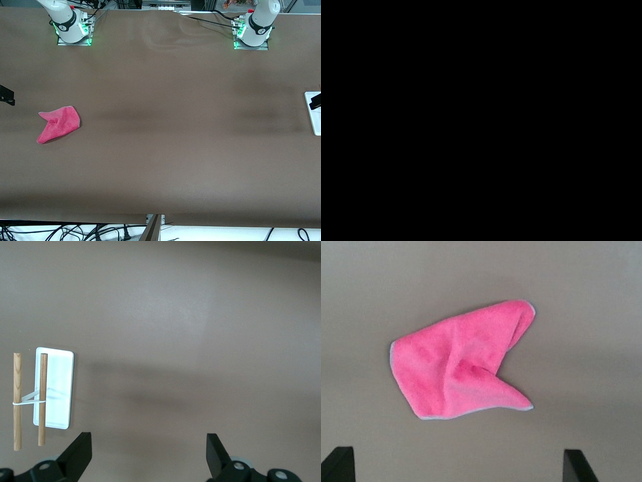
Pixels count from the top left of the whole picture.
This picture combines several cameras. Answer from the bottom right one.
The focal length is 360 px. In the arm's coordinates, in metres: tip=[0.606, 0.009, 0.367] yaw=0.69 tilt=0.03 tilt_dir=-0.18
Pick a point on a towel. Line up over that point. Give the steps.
Towel: at (463, 366)
Spot straight below the gripper: (471, 336)
Gap right in the image ≈ -0.012 m
Gap up in the image ≈ -0.044 m
Image right, in the arm's axes = (cos(yaw), sin(yaw)) = (cos(0.69), sin(0.69)) = (0.771, 0.637)
Image up, in the arm's axes = (-sin(yaw), cos(yaw)) = (-0.637, 0.771)
Move = gap right × image right + gap up × image up = -0.012 × (0.771, 0.637) + (-0.044) × (-0.637, 0.771) = (0.019, -0.042) m
Goal = tip + move = (0.606, 0.009) + (0.019, -0.042) = (0.625, -0.033) m
Length of the move = √(0.019² + (-0.042)²) = 0.046 m
Lined up to begin with (within 0.02 m)? 0.046 ≥ 0.02, so no
